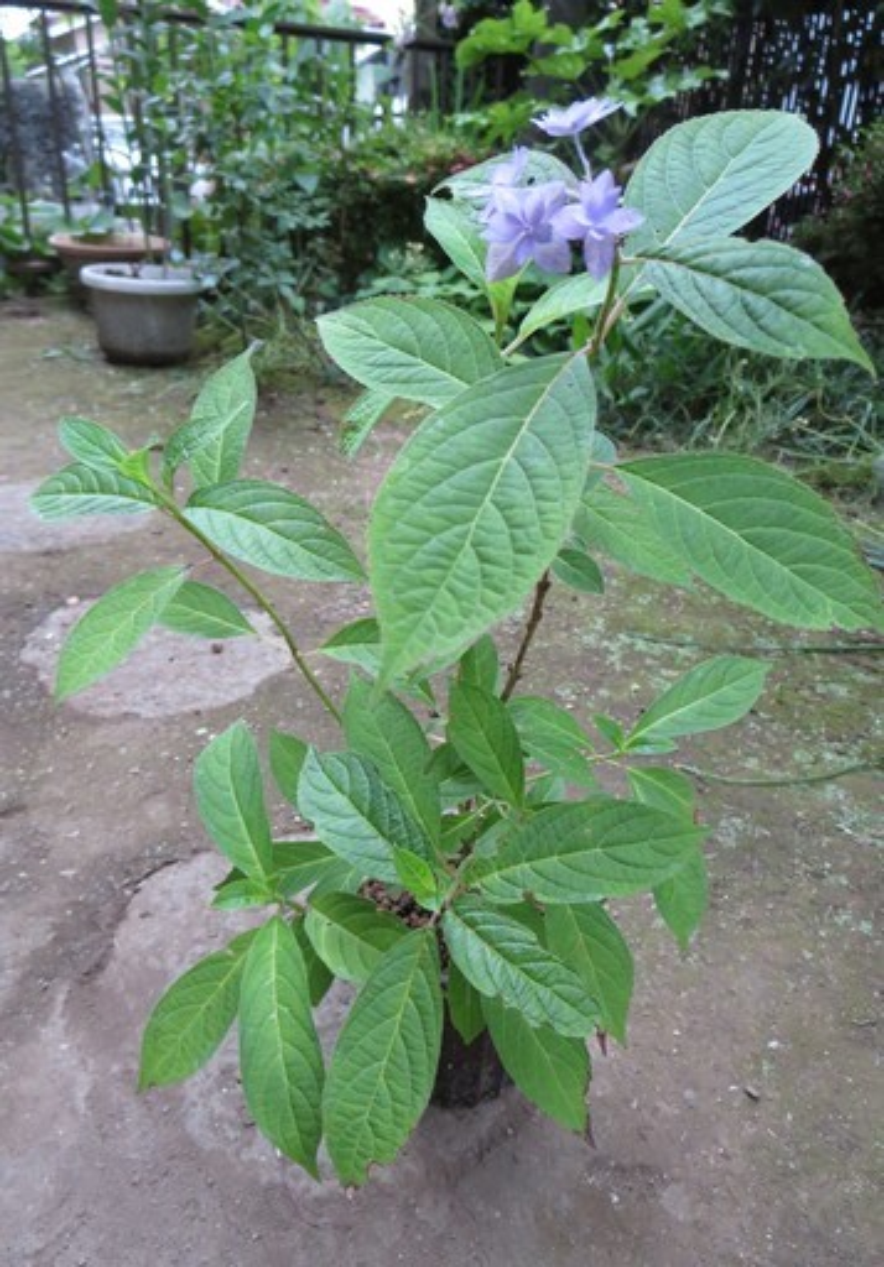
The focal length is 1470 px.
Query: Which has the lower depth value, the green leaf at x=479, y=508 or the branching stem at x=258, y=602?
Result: The green leaf.
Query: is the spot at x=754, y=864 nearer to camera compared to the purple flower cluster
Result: Nope.
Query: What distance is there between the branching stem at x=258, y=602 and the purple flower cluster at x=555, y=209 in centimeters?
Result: 26.1 cm.
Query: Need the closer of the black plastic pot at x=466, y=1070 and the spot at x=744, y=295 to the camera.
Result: The spot at x=744, y=295.
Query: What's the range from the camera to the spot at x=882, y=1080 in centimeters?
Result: 91.0 cm.
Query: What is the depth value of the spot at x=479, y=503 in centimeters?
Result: 52.1 cm.
